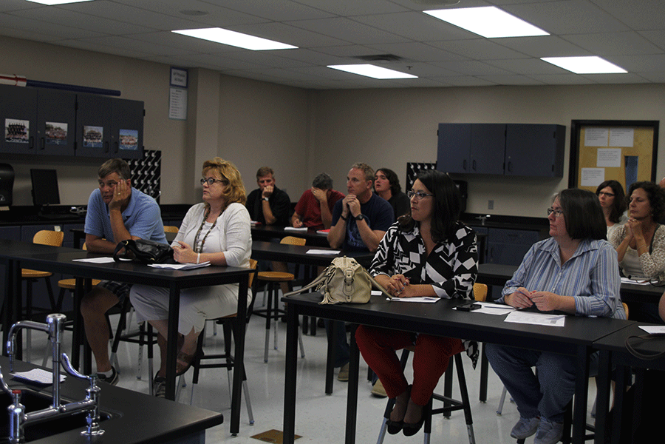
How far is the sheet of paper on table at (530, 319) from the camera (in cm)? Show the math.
Edges: (507, 315), (564, 321)
True span: about 22.6 cm
Span in pixels = sqrt((564 - 507)^2 + (321 - 315)^2) = 57 px
Focal length: about 660 px
Distance from the camera = focal length * true span / span in pixels = 660 * 22.6 / 57 = 261.7 cm
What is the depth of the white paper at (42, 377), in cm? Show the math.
Edges: (11, 373), (66, 377)
True span: about 14.6 cm
Span in pixels = sqrt((66 - 11)^2 + (377 - 373)^2) = 55 px
Distance from the camera = focal length * true span / span in pixels = 660 * 14.6 / 55 = 175.2 cm
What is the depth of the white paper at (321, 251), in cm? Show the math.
Edges: (306, 251), (340, 253)
True span: about 24.4 cm
Span in pixels = sqrt((340 - 306)^2 + (253 - 251)^2) = 34 px
Distance from the camera = focal length * true span / span in pixels = 660 * 24.4 / 34 = 473.6 cm
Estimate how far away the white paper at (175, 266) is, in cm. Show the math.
Edges: (148, 266), (210, 264)
True span: about 33.1 cm
Span in pixels = sqrt((210 - 148)^2 + (266 - 264)^2) = 62 px
Distance from the camera = focal length * true span / span in pixels = 660 * 33.1 / 62 = 352.4 cm
